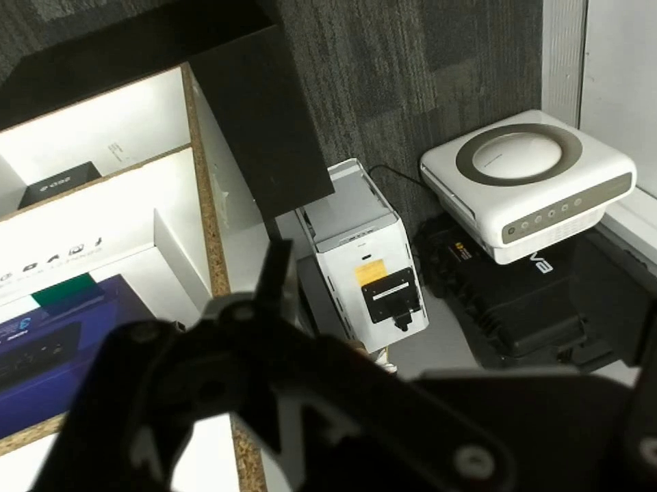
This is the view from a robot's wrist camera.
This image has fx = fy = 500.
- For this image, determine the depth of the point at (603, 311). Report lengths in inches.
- Approx. 5.2 in
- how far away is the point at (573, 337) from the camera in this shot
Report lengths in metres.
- Approx. 1.199 m
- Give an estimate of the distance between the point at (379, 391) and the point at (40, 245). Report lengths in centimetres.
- Approx. 54.3 cm
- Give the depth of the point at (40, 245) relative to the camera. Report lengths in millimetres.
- Approx. 532 mm
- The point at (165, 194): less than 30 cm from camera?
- No
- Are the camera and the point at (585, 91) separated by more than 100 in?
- No
